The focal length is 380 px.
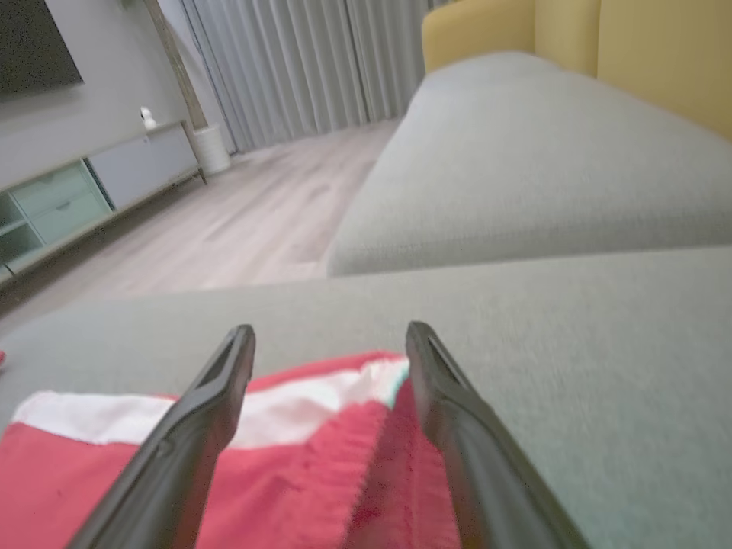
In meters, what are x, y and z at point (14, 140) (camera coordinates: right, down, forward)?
(-1.943, -0.757, 1.899)

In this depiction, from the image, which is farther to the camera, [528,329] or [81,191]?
[81,191]

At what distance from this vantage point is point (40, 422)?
230 mm

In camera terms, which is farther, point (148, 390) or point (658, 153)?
point (658, 153)

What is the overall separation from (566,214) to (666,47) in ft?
1.985

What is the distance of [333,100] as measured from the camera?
3.511 meters

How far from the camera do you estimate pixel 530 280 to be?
296 mm

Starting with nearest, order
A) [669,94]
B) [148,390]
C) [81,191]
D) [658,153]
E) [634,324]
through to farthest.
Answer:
[634,324]
[148,390]
[658,153]
[669,94]
[81,191]

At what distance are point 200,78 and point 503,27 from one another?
262.1cm

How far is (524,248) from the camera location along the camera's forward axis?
0.459 m

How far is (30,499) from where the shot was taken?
0.180 meters

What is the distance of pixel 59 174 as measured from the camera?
1797mm

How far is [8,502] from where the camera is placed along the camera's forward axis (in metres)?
0.181

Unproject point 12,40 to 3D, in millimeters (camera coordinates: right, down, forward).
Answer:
(-1896, -1276, 1848)

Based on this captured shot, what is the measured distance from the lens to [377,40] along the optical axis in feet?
10.567

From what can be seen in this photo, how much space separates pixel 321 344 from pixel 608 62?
1298 millimetres

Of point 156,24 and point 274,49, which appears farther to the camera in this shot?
point 274,49

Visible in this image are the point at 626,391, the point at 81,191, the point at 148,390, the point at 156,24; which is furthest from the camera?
the point at 156,24

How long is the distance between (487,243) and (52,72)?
278.9 cm

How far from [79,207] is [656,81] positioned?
7.786 feet

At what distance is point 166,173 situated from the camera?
250.0 centimetres

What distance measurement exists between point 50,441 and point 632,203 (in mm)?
573

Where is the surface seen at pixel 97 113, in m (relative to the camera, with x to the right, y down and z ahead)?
(-1.804, -1.098, 2.413)
